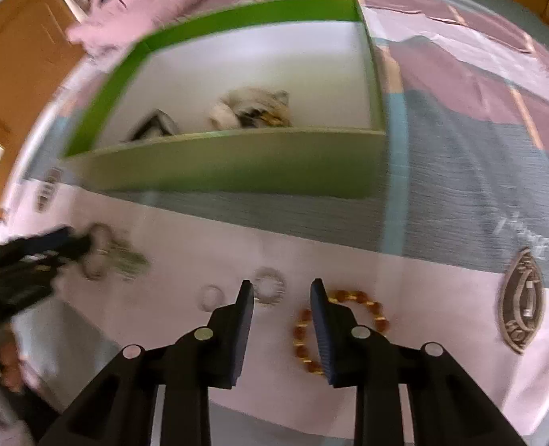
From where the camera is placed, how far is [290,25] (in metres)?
0.210

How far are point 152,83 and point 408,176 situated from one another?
0.333 metres

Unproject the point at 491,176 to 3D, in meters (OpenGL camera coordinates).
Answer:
(0.180, 0.040, -0.143)

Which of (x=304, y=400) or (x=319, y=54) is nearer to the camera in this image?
(x=304, y=400)

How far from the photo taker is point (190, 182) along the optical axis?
0.604 feet

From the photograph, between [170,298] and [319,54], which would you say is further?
[319,54]

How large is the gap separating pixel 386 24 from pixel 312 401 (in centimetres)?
43.4

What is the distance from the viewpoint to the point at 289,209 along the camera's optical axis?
177mm

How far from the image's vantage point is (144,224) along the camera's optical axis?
20.3 cm

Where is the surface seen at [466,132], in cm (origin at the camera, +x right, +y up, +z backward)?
(17.1, 8.2, -16.1)

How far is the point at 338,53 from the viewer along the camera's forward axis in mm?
225

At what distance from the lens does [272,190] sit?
17.7 centimetres

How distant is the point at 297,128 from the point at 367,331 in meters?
0.091

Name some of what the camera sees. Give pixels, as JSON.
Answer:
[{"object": "amber-brown beaded bracelet", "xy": [374, 308]}]

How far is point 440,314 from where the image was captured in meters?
0.129

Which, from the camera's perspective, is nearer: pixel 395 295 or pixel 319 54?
pixel 395 295

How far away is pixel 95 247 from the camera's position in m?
0.210

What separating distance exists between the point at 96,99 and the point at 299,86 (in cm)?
22.4
